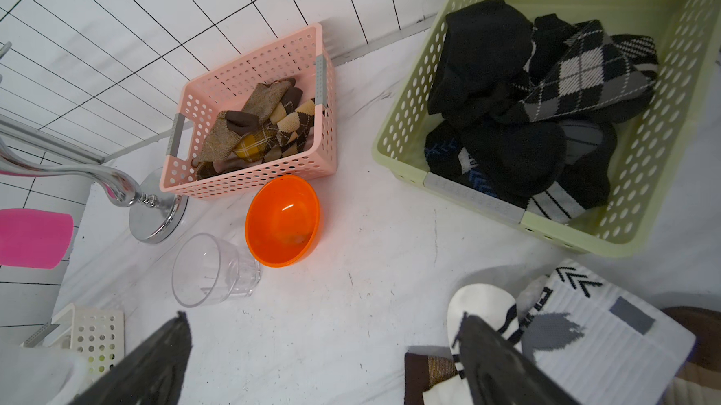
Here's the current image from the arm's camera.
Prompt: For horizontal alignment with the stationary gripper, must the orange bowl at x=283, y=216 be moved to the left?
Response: No

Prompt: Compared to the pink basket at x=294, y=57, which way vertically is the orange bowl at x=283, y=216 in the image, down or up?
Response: Down

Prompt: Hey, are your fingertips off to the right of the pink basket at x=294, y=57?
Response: Yes

